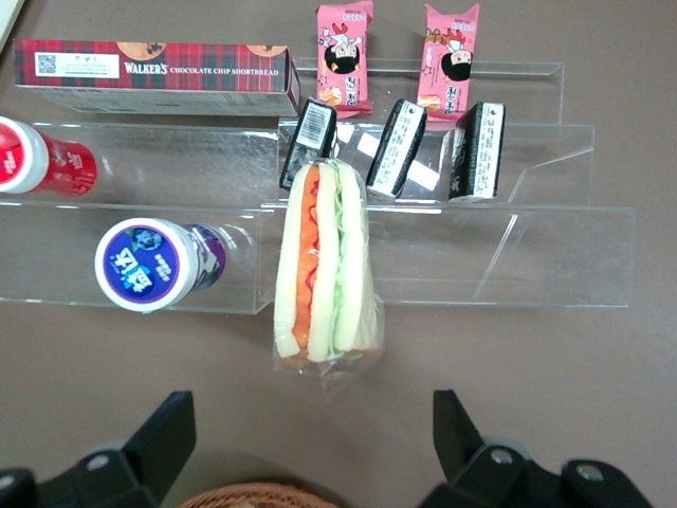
Say whether the arm needs to shift left or right to align with the red cup at (37, 159). Format: JSON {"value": "left"}
Say whether the arm needs to shift left or right to align with the blue-lidded cup at (148, 262). Format: JSON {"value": "left"}
Say whether the arm needs to shift left or right to align with the shortbread box at (159, 74). Format: JSON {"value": "left"}
I'd like the distance from the camera to the shortbread box at (159, 74). (in cm) Format: JSON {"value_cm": 34.7}
Forward gap along the tool axis between gripper tips and the red cup at (37, 159)? (in cm) Format: JSON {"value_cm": 15.5}
Along the gripper's pointing direction, how far is the fingertip plane from the blue-lidded cup at (148, 262)? (in cm) Format: JSON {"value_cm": 7.9}
